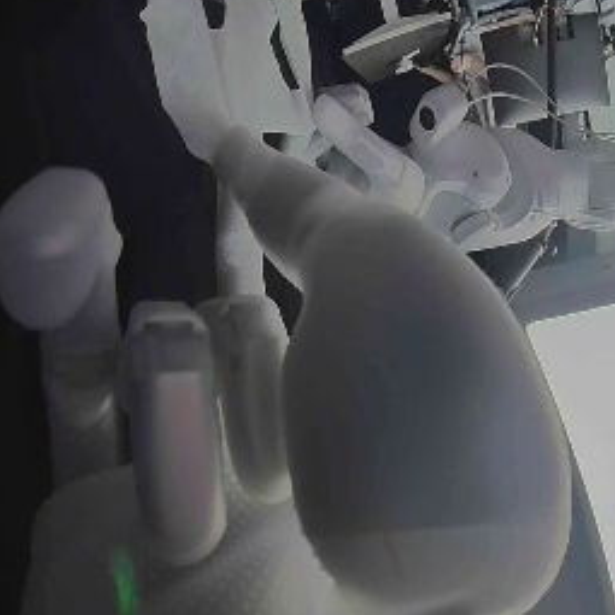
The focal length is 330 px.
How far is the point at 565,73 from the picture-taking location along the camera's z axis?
0.88 metres

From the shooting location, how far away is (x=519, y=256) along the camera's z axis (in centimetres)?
63.1

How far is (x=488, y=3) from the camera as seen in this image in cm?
87.2

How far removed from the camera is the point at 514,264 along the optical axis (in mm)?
632

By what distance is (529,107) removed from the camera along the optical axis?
995mm

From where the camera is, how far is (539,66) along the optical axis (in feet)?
3.02

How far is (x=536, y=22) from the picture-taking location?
86.5 cm
